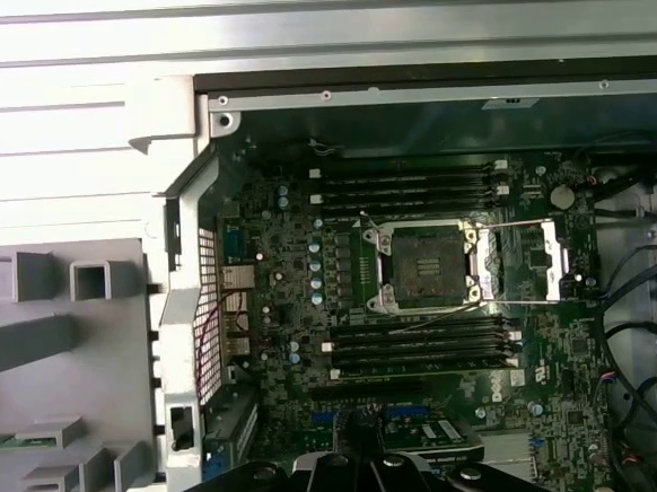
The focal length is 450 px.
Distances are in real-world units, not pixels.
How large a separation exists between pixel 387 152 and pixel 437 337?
6.05 inches

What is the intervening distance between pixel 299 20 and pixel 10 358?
0.34 metres

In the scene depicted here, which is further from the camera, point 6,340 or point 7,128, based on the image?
point 7,128

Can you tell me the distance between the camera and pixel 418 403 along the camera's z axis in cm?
35.8

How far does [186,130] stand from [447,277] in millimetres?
234

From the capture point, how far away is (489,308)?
0.36m

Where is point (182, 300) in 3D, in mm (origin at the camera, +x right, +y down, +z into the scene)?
(-72, 27, 219)

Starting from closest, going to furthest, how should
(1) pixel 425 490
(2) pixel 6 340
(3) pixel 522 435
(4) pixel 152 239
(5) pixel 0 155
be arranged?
(1) pixel 425 490 < (4) pixel 152 239 < (2) pixel 6 340 < (3) pixel 522 435 < (5) pixel 0 155

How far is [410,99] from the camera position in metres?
0.22

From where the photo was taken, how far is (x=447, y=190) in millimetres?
365

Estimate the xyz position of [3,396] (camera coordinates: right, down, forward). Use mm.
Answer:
(-270, 125, 367)

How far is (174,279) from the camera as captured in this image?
8.88 inches

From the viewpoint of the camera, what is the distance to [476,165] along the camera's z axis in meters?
0.36

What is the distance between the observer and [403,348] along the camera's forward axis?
358mm

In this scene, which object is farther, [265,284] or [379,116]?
[265,284]

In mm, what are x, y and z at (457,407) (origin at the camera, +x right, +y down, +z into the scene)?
(105, 131, 359)

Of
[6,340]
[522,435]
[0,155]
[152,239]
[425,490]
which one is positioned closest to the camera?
[425,490]

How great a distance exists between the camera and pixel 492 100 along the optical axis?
0.736ft

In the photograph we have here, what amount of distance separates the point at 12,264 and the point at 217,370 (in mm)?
178

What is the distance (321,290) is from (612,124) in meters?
0.24

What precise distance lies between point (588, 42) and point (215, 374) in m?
0.42

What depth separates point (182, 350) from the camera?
0.685 feet
